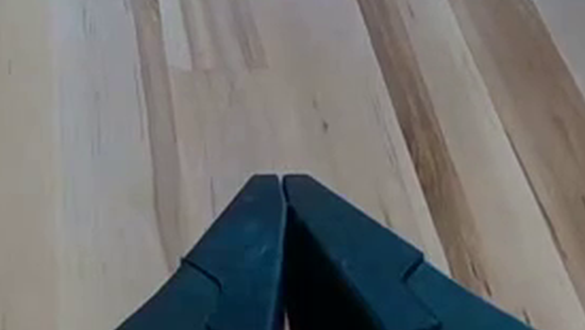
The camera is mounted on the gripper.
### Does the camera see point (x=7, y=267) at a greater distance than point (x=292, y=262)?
yes

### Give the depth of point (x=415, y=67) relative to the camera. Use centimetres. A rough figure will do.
around 29 cm

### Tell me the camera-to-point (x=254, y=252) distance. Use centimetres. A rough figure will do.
around 8 cm

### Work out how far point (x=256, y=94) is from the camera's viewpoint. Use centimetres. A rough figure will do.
around 27 cm

